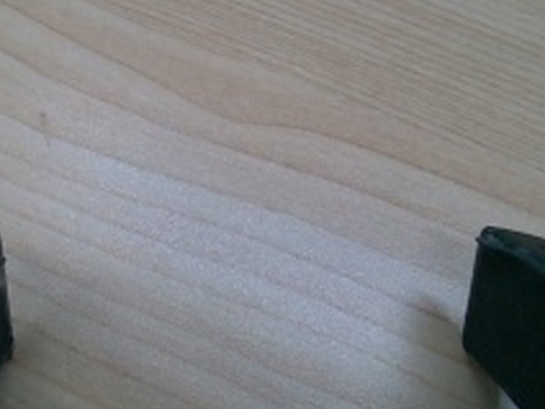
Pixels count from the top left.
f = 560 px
point <358, 227>–point <255, 21> distance (centimeters): 6.1
lens-to-point <520, 212> distance (centimeters): 12.6
viewer distance to point <235, 111> (centimeters): 12.9
viewer distance to point <309, 307> (centimeters): 10.8
greater camera distance (point <255, 21>, point <227, 183>): point <255, 21>
